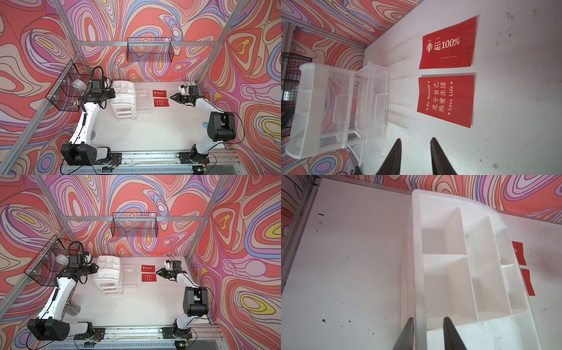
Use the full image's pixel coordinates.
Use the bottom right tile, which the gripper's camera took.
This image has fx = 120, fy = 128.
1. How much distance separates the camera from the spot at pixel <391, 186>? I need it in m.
0.459 metres
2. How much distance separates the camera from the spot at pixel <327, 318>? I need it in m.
0.314 metres
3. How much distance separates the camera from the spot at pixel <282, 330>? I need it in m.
0.295 metres
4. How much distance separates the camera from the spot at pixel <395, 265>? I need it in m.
0.377 metres
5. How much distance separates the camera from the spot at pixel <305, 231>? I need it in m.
0.355 metres
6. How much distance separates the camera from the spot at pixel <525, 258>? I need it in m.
0.489 metres
